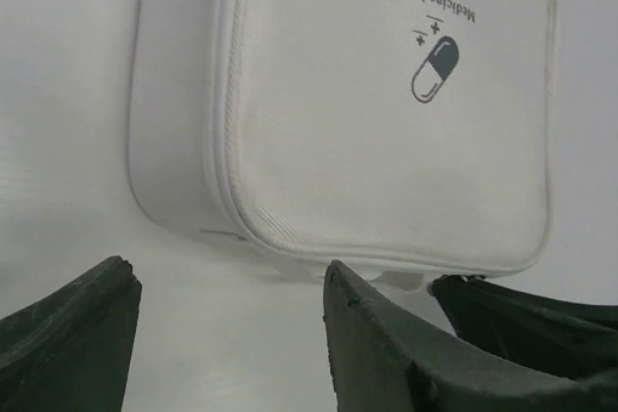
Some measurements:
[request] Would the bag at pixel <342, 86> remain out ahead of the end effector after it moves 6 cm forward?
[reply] Yes
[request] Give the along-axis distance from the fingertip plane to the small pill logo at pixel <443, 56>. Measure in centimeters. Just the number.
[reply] 15.3
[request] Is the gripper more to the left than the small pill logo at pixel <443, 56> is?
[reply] Yes
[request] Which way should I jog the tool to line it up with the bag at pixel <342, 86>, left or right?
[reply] right
